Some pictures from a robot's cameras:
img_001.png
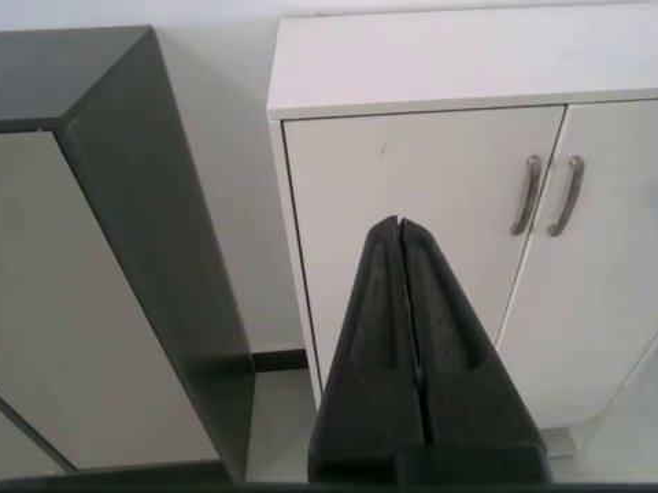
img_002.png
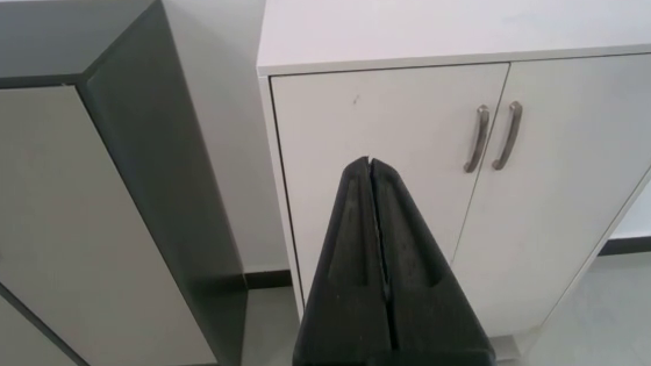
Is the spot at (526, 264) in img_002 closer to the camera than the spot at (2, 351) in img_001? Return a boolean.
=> false
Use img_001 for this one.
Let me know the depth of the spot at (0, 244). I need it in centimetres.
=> 48.8
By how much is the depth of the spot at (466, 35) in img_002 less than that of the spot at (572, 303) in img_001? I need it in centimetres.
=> 16.7
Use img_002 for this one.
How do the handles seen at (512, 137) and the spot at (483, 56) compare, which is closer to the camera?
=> spot at (483, 56)
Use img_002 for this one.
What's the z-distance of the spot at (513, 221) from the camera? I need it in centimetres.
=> 60.6
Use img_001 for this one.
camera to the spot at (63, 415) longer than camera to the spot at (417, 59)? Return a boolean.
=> true
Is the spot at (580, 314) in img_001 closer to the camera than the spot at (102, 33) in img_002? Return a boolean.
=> false
